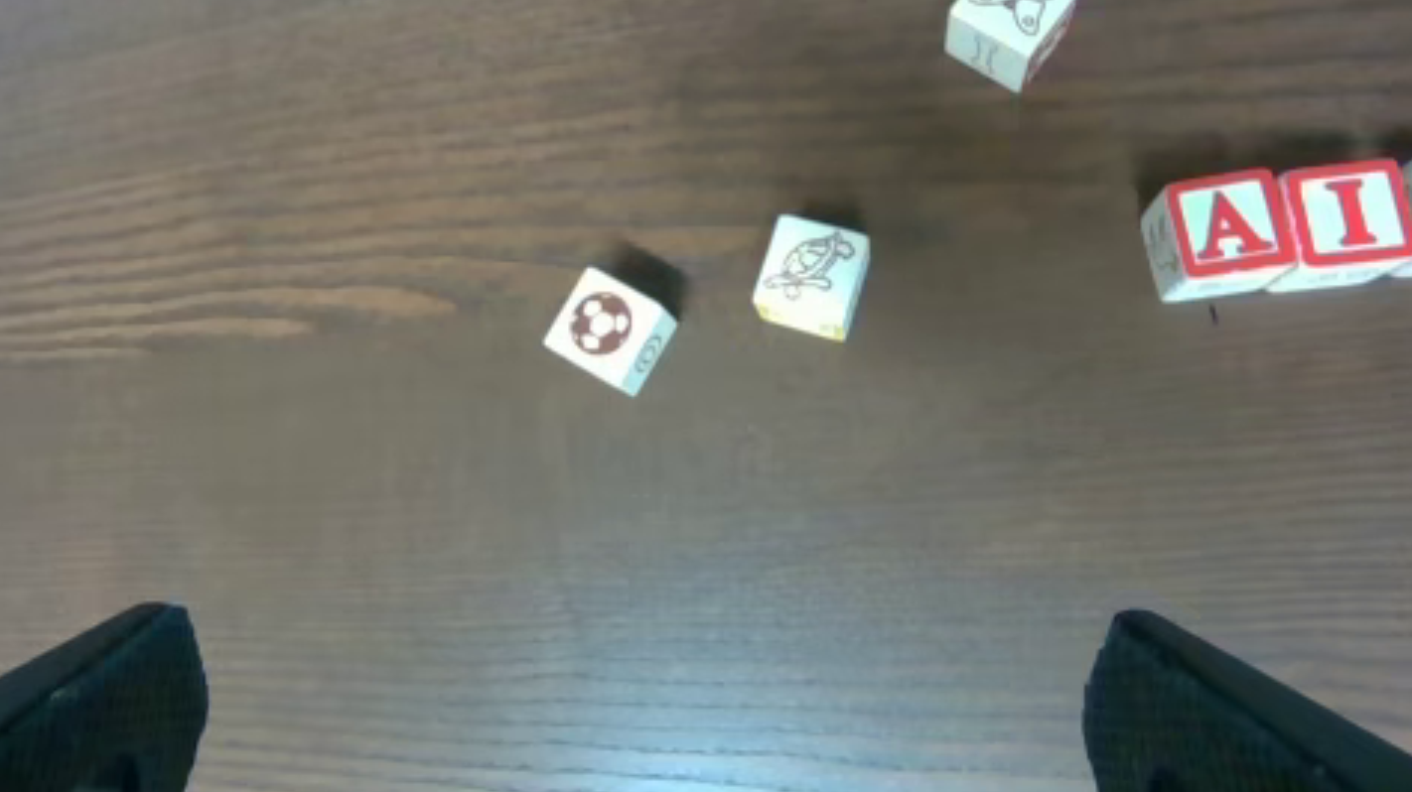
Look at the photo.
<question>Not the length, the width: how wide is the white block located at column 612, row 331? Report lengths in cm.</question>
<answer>3.4</answer>
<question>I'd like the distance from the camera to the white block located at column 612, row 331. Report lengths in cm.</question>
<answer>31.5</answer>
